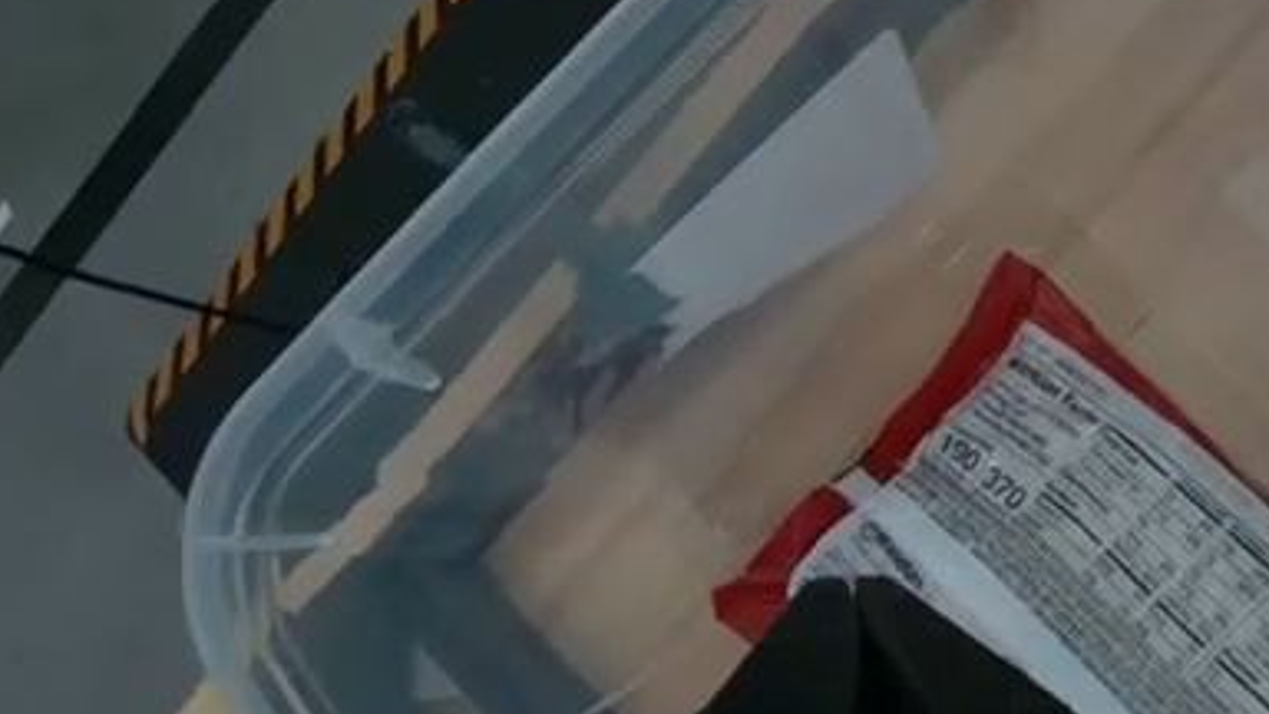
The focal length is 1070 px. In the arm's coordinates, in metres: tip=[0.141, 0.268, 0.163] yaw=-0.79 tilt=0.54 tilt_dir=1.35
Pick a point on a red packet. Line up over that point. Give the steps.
Red packet: at (1194, 623)
Where the gripper would land: (1013, 593)
Error right in the image ≈ 0.039 m
Error up in the image ≈ -0.006 m
Image right, in the arm's axes = (cos(yaw), sin(yaw)) = (cos(-0.79), sin(-0.79)) = (0.704, -0.710)
Image up, in the arm's axes = (-sin(yaw), cos(yaw)) = (0.710, 0.704)
Move = error right × image right + error up × image up = 0.039 × (0.704, -0.710) + (-0.006) × (0.710, 0.704) = (0.023, -0.032) m
New position = tip + move = (0.141, 0.268) + (0.023, -0.032) = (0.164, 0.236) m
Distance to move = √(0.023² + (-0.032)²) = 0.039 m
Lined up to begin with (within 0.02 m)? 0.039 ≥ 0.02, so no
